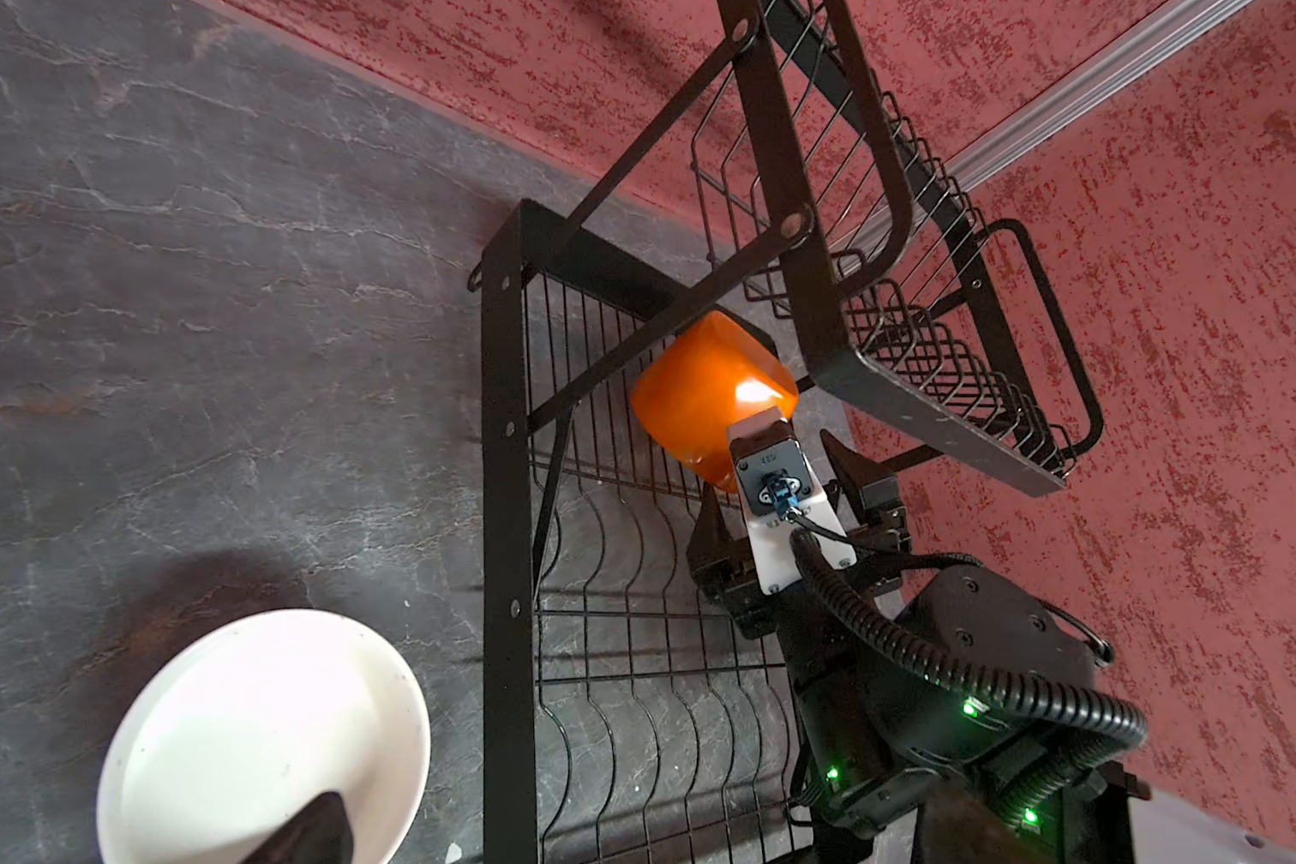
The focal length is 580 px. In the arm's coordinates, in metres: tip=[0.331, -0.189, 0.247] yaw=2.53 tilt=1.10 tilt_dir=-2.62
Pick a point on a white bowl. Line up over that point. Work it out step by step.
White bowl: pixel (280, 712)
Going straight down, the gripper lands at: (282, 816)
Error right in the image ≈ -0.012 m
Error up in the image ≈ 0.039 m
Image right, in the arm's axes = (cos(yaw), sin(yaw)) = (cos(2.53), sin(2.53)) = (-0.819, 0.574)
Image up, in the arm's axes = (-sin(yaw), cos(yaw)) = (-0.574, -0.819)
Move = error right × image right + error up × image up = -0.012 × (-0.819, 0.574) + 0.039 × (-0.574, -0.819) = (-0.013, -0.039) m
New position = tip + move = (0.331, -0.189) + (-0.013, -0.039) = (0.318, -0.228) m
Length of the move = √((-0.013)² + (-0.039)²) = 0.041 m
Already lined up (within 0.02 m)? 0.041 ≥ 0.02, so no
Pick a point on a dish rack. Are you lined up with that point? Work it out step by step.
Dish rack: pixel (646, 841)
Going straight down, the gripper lands at: (282, 816)
Error right in the image ≈ 0.213 m
Error up in the image ≈ -0.016 m
Image right, in the arm's axes = (cos(yaw), sin(yaw)) = (cos(2.53), sin(2.53)) = (-0.819, 0.574)
Image up, in the arm's axes = (-sin(yaw), cos(yaw)) = (-0.574, -0.819)
Move = error right × image right + error up × image up = 0.213 × (-0.819, 0.574) + (-0.016) × (-0.574, -0.819) = (-0.165, 0.135) m
New position = tip + move = (0.331, -0.189) + (-0.165, 0.135) = (0.166, -0.054) m
Length of the move = √((-0.165)² + 0.135²) = 0.213 m
Lined up (within 0.02 m)? 0.213 ≥ 0.02, so no
